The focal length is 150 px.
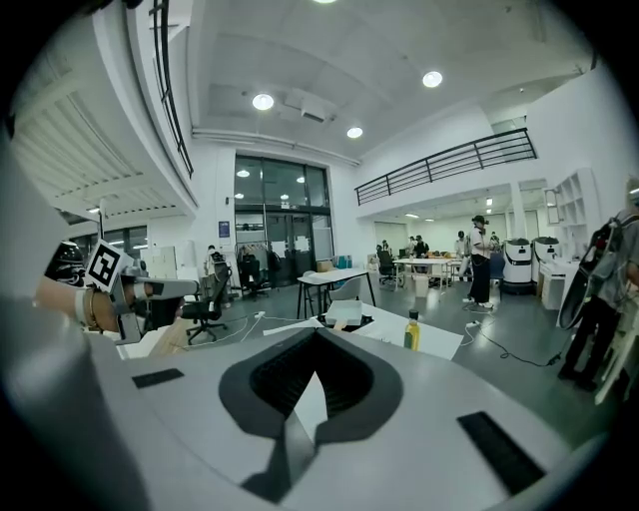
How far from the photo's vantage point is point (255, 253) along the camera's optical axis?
4.364 m

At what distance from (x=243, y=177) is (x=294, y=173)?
1.903 metres

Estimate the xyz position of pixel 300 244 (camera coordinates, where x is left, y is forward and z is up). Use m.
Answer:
(0.611, 5.233, 0.345)

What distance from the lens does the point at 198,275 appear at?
3203 mm

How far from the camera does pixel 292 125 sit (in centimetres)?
414.6

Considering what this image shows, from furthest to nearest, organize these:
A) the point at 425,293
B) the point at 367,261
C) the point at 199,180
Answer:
the point at 367,261 > the point at 199,180 > the point at 425,293

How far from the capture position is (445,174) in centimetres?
317.2

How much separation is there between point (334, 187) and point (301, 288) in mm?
4736

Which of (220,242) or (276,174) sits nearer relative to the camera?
(220,242)

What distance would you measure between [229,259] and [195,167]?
9.735 ft

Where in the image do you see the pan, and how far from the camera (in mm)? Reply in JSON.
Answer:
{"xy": [343, 311], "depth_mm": 747}

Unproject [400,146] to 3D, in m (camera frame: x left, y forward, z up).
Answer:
(-2.890, 4.190, 3.740)

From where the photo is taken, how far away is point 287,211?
5043 millimetres

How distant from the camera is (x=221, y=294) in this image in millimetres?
2006

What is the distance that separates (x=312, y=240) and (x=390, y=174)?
3746 millimetres

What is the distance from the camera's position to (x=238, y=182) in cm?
424.4

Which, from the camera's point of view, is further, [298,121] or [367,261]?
[367,261]

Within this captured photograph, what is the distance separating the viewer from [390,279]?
4.195m
